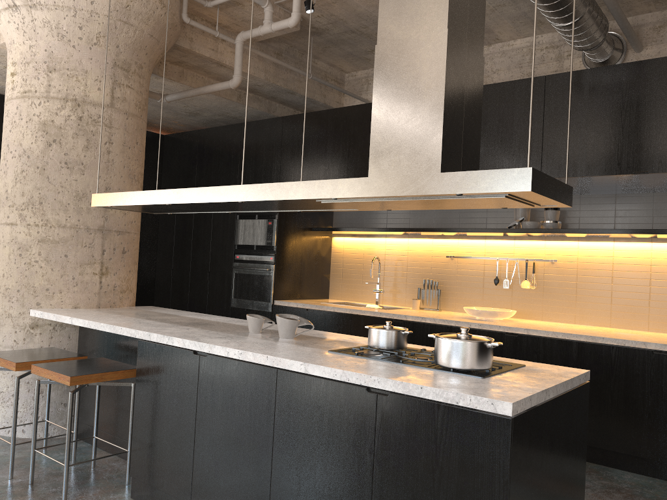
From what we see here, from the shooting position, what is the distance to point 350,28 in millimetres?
5892

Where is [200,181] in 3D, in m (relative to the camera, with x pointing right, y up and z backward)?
(-1.69, 0.86, -7.32)

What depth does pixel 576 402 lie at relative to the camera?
8.44ft

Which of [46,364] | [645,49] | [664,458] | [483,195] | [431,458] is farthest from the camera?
[645,49]

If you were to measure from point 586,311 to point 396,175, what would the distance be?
143 inches

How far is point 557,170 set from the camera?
4.60m

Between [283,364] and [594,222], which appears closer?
[283,364]

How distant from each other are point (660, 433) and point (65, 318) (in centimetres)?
416

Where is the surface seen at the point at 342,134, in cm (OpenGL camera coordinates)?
(10, 119, -595)

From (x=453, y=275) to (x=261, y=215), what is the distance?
226 centimetres

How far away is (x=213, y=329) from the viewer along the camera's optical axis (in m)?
3.50

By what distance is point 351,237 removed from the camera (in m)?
7.07

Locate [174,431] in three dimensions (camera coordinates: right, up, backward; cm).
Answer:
(-84, -96, -304)

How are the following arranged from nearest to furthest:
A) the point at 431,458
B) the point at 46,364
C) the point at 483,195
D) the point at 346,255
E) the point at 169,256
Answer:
1. the point at 431,458
2. the point at 483,195
3. the point at 46,364
4. the point at 346,255
5. the point at 169,256

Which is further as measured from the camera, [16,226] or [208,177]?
[208,177]

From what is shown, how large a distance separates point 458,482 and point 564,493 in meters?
0.71

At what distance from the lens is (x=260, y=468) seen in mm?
2649

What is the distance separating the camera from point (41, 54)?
428cm

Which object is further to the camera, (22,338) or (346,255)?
(346,255)

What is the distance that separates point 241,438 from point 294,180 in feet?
13.0

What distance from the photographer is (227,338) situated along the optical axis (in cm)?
316

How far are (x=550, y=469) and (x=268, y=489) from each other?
1215 mm

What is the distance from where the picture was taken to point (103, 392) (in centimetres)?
408
